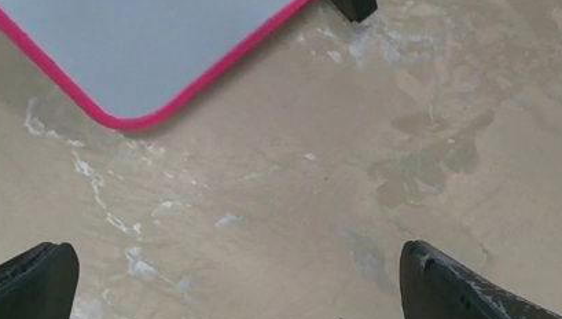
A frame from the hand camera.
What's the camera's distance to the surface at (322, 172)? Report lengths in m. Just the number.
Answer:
0.298
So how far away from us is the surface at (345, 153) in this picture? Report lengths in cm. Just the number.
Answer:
29.9
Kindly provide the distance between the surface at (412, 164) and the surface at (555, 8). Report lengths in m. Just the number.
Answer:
0.114
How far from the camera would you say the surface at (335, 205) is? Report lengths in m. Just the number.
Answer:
0.297
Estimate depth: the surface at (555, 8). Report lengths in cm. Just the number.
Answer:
31.3
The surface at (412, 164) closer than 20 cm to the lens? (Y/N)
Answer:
N
